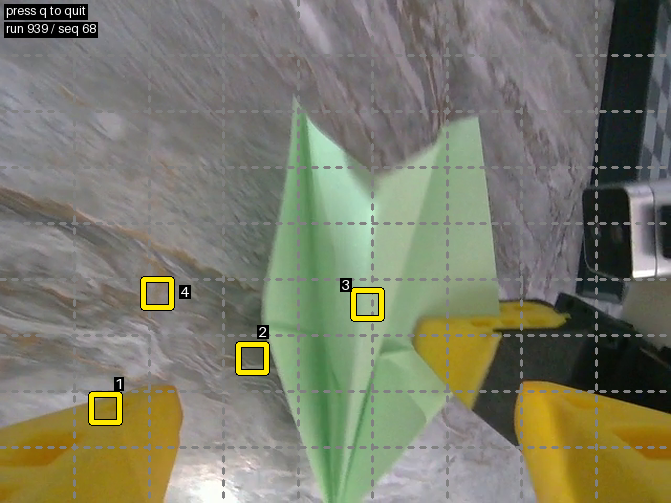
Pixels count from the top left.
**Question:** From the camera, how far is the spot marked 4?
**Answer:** about 7 inches

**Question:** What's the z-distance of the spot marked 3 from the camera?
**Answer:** about 6 inches

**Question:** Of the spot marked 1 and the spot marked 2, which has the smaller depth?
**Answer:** the spot marked 1

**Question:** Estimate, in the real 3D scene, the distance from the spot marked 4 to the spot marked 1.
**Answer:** about 4 inches

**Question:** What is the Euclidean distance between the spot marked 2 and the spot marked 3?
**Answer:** about 3 inches

